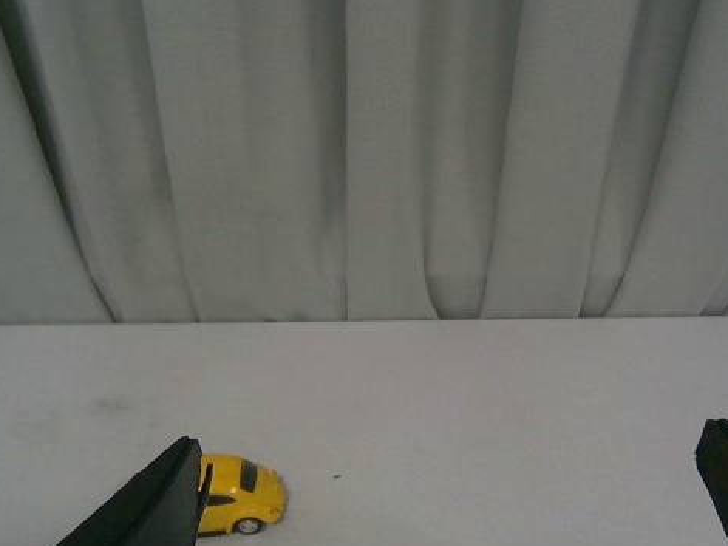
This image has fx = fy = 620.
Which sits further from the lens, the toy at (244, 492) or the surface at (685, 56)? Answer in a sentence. Ranking the surface at (685, 56) and the toy at (244, 492) by depth, the farther comes out as the surface at (685, 56).
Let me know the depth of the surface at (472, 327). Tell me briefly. The surface at (472, 327) sits 58.6 centimetres from the camera.
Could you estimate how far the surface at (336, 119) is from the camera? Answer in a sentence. The surface at (336, 119) appears at a camera distance of 45.5 centimetres.
